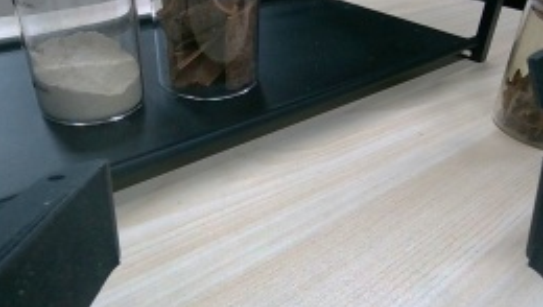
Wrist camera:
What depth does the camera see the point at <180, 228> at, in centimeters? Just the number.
19.2
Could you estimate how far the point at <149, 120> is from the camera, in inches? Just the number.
9.8
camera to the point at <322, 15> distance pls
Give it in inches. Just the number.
16.7
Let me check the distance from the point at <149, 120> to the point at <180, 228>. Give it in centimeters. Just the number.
8.2
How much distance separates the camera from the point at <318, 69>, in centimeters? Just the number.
31.6
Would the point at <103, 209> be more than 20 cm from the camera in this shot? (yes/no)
No.
